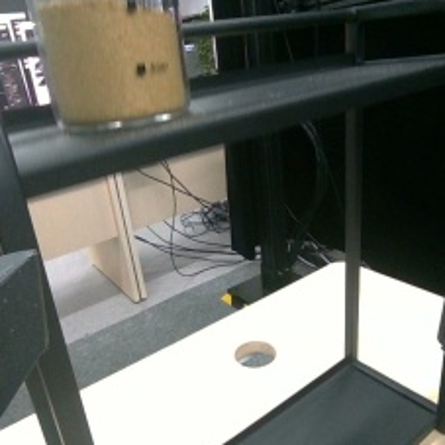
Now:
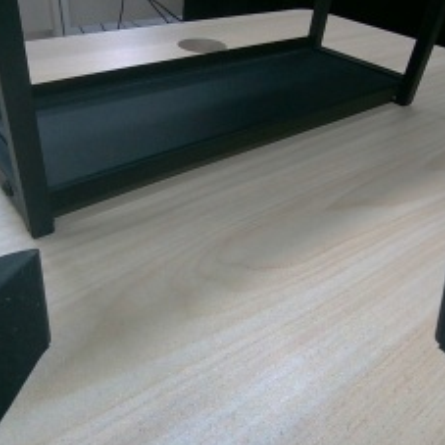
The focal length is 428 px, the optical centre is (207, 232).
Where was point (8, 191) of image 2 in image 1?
out of view
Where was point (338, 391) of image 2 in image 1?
out of view
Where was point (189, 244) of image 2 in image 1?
out of view
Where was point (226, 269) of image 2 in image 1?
out of view
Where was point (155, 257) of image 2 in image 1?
out of view
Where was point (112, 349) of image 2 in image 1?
out of view
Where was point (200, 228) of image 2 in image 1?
out of view
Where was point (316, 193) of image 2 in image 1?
out of view
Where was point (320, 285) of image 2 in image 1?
out of view
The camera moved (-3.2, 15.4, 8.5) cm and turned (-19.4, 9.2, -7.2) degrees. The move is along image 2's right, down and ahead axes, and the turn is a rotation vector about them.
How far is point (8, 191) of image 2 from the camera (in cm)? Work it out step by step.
Same point in image 1: out of view, so can't triangulate
Depth by eye ≈ 18.8 cm
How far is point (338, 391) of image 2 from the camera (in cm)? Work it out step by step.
Same point in image 1: out of view, so can't triangulate
Depth by eye ≈ 13.7 cm
